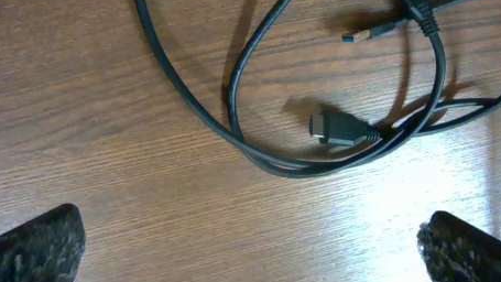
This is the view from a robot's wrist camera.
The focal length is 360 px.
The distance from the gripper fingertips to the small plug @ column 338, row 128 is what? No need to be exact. 137 mm.
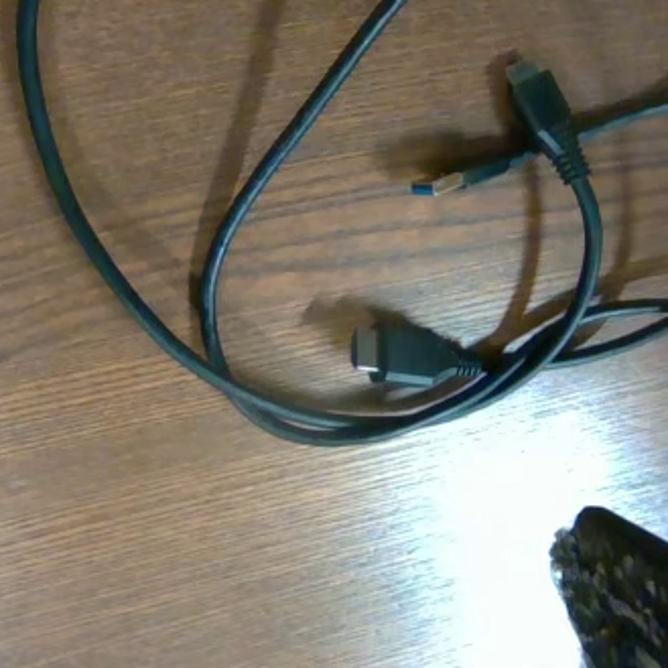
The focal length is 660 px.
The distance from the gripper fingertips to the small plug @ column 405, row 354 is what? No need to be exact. 137 mm.
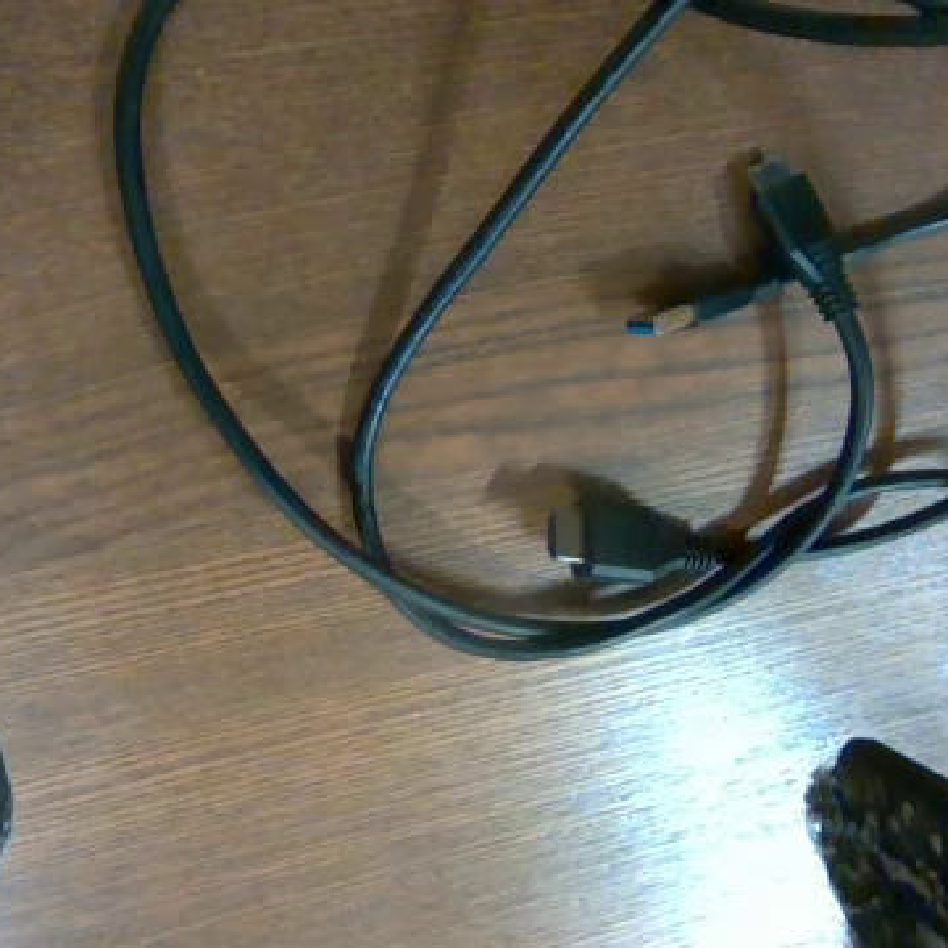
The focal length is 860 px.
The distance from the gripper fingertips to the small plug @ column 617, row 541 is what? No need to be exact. 138 mm.
